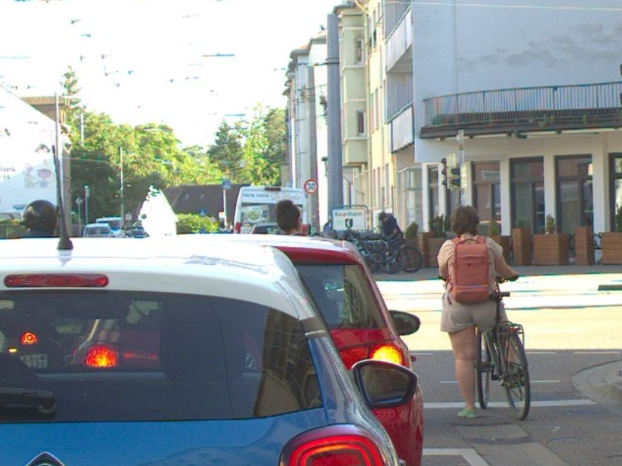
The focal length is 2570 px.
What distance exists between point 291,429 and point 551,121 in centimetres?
6296

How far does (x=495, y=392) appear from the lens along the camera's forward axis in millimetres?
20317

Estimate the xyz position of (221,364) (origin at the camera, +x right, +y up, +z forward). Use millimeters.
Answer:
(-198, -292, 5770)

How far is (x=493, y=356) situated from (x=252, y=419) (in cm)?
1482

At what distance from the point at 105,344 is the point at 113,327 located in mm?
142

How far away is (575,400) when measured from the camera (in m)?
21.5

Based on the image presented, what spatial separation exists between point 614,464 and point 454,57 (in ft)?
190

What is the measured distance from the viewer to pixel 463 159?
77.9 m

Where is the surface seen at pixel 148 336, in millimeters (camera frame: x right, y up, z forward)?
(-363, -230, 5781)

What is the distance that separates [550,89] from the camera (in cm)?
7383

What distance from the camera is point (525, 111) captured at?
73.7 meters

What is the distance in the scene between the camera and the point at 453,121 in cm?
7397

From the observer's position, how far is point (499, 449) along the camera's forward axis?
1786 centimetres

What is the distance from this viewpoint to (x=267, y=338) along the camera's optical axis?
5.94 meters

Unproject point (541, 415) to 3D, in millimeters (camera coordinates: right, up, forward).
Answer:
(1816, -1429, 20192)

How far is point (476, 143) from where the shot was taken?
74047 millimetres
